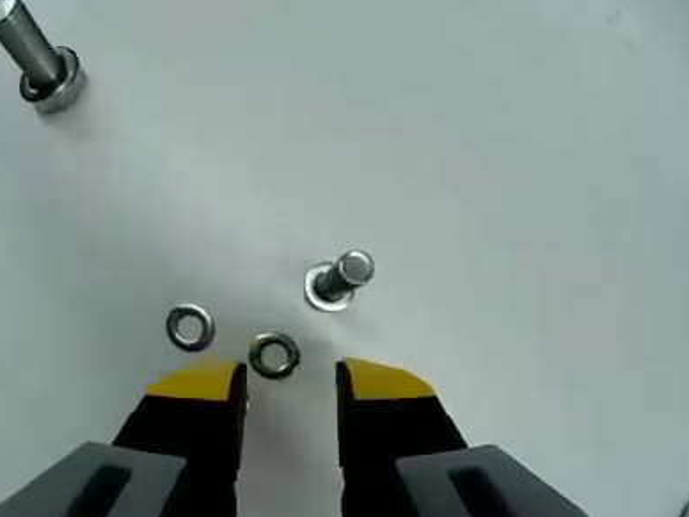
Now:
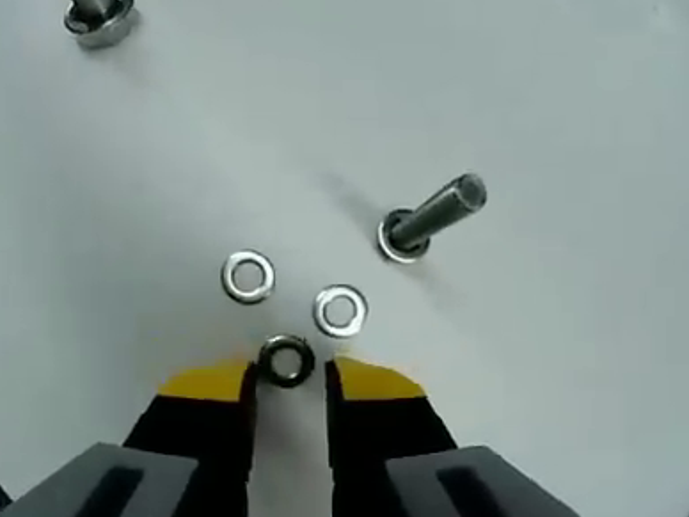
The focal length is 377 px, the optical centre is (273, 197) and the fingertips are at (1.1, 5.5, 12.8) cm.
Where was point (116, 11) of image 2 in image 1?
[64, 77]
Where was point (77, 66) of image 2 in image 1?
[34, 129]
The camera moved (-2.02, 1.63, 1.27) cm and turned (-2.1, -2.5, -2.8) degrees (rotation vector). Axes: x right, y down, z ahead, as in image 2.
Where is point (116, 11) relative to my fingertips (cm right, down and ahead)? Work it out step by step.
Same point in image 1: (64, 77)
Lens distortion: too large to triangulate
Estimated depth ≈ 14.8 cm
Right of the camera ≈ -7.3 cm
Down from the camera ≈ -8.6 cm
Offset = (right, down, depth) - fingertips = (-7.3, -8.6, 14.8) - (1.1, 5.5, 12.8) = (-8.4, -14.1, 2.0) cm
Would the fingertips close on that exact spot? no
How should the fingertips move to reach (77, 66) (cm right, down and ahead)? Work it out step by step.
Same point in image 1: (34, 129)
Lens distortion: too large to triangulate
Estimated depth ≈ 16.1 cm
Right of the camera ≈ -9.8 cm
Down from the camera ≈ -6.5 cm
Offset = (right, down, depth) - fingertips = (-9.8, -6.5, 16.1) - (1.1, 5.5, 12.8) = (-10.9, -12.0, 3.3) cm
Would the fingertips close on that exact spot? no
